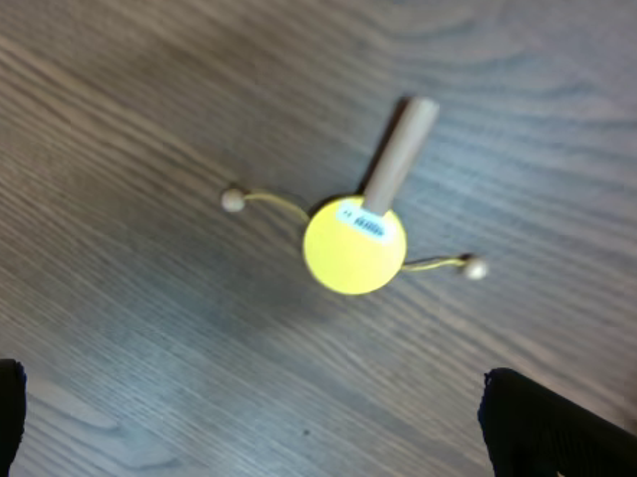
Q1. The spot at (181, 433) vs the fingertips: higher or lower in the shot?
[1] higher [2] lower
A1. 2

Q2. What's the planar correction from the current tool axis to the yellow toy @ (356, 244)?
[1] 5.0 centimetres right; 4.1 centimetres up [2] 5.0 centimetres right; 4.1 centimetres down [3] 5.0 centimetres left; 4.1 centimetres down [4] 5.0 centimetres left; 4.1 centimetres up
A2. 2

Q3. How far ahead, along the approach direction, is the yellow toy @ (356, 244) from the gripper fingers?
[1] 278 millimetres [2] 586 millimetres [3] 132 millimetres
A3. 3

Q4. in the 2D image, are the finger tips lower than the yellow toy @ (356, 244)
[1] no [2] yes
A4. 2

